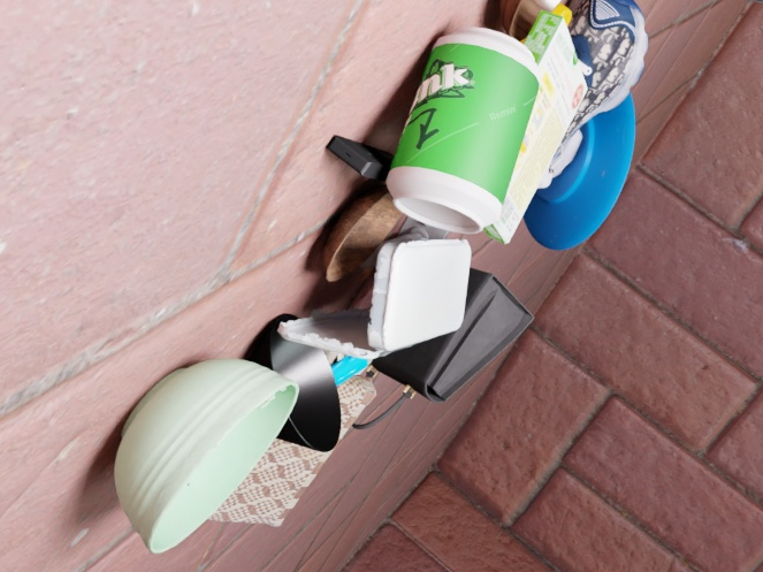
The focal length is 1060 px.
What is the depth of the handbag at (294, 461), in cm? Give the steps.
Edges: (368, 374), (243, 523)
True span ~ 19.0 cm
Apparent span = sqrt((368 - 243)**2 + (523 - 374)**2) = 194 px
Depth = focal length * true span / apparent span = 1060 * 19.0 / 194 = 103.8 cm
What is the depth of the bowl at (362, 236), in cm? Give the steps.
Edges: (390, 196), (324, 270)
True span ~ 8.4 cm
Apparent span = sqrt((390 - 324)**2 + (270 - 196)**2) = 99 px
Depth = focal length * true span / apparent span = 1060 * 8.4 / 99 = 89.9 cm
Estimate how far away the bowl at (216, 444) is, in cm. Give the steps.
Edges: (293, 382), (147, 549)
True span ~ 16.2 cm
Apparent span = sqrt((293 - 147)**2 + (549 - 382)**2) = 222 px
Depth = focal length * true span / apparent span = 1060 * 16.2 / 222 = 77.4 cm
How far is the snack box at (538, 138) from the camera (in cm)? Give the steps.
Edges: (557, 5), (508, 242)
True span ~ 20.7 cm
Apparent span = sqrt((557 - 508)**2 + (242 - 5)**2) = 242 px
Depth = focal length * true span / apparent span = 1060 * 20.7 / 242 = 90.7 cm
